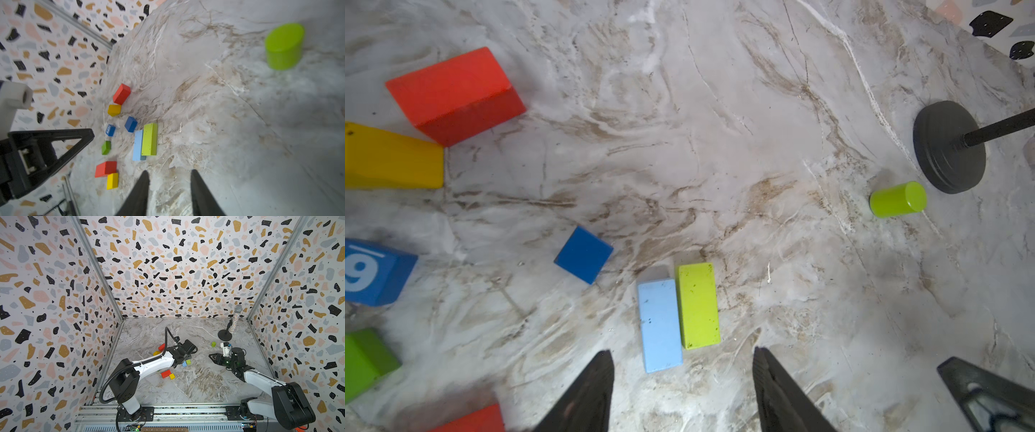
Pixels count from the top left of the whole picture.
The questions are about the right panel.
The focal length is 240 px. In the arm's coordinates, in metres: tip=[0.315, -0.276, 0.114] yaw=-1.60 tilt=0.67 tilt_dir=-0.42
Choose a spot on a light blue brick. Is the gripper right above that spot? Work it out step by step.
Light blue brick: at (660, 325)
Going straight down, the gripper lands at: (647, 319)
Error right in the picture ≈ 0.010 m
Error up in the picture ≈ -0.005 m
Picture right, in the arm's axes = (cos(yaw), sin(yaw)) = (cos(-1.60), sin(-1.60)) = (-0.029, -1.000)
Picture up, in the arm's axes = (-sin(yaw), cos(yaw)) = (1.000, -0.029)
Move = error right · picture right + error up · picture up = 0.010 · (-0.029, -1.000) + (-0.005) · (1.000, -0.029) = (-0.005, -0.010) m
Target = tip + move = (0.315, -0.276) + (-0.005, -0.010) = (0.310, -0.286) m
Length of the move = √((-0.005)² + (-0.010)²) = 0.011 m
Lined up (within 0.02 m)? 0.011 < 0.02, so yes
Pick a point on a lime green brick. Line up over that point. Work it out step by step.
Lime green brick: at (697, 304)
Going straight down, the gripper lands at: (647, 319)
Error right in the picture ≈ 0.040 m
Error up in the picture ≈ 0.008 m
Picture right, in the arm's axes = (cos(yaw), sin(yaw)) = (cos(-1.60), sin(-1.60)) = (-0.029, -1.000)
Picture up, in the arm's axes = (-sin(yaw), cos(yaw)) = (1.000, -0.029)
Move = error right · picture right + error up · picture up = 0.040 · (-0.029, -1.000) + 0.008 · (1.000, -0.029) = (0.007, -0.040) m
Target = tip + move = (0.315, -0.276) + (0.007, -0.040) = (0.322, -0.316) m
Length of the move = √(0.007² + (-0.040)²) = 0.041 m
Lined up to begin with (within 0.02 m)? 0.041 ≥ 0.02, so no
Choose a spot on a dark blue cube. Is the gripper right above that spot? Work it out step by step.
Dark blue cube: at (584, 254)
Going straight down, the gripper lands at: (647, 319)
Error right in the picture ≈ -0.046 m
Error up in the picture ≈ 0.045 m
Picture right, in the arm's axes = (cos(yaw), sin(yaw)) = (cos(-1.60), sin(-1.60)) = (-0.029, -1.000)
Picture up, in the arm's axes = (-sin(yaw), cos(yaw)) = (1.000, -0.029)
Move = error right · picture right + error up · picture up = -0.046 · (-0.029, -1.000) + 0.045 · (1.000, -0.029) = (0.046, 0.045) m
Target = tip + move = (0.315, -0.276) + (0.046, 0.045) = (0.361, -0.231) m
Length of the move = √(0.046² + 0.045²) = 0.064 m
Lined up (within 0.02 m)? 0.064 ≥ 0.02, so no
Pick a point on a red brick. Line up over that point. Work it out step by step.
Red brick: at (454, 94)
Going straight down, the gripper lands at: (647, 319)
Error right in the picture ≈ -0.126 m
Error up in the picture ≈ 0.137 m
Picture right, in the arm's axes = (cos(yaw), sin(yaw)) = (cos(-1.60), sin(-1.60)) = (-0.029, -1.000)
Picture up, in the arm's axes = (-sin(yaw), cos(yaw)) = (1.000, -0.029)
Move = error right · picture right + error up · picture up = -0.126 · (-0.029, -1.000) + 0.137 · (1.000, -0.029) = (0.141, 0.122) m
Target = tip + move = (0.315, -0.276) + (0.141, 0.122) = (0.456, -0.154) m
Length of the move = √(0.141² + 0.122²) = 0.186 m
Lined up to begin with (within 0.02 m)? 0.186 ≥ 0.02, so no
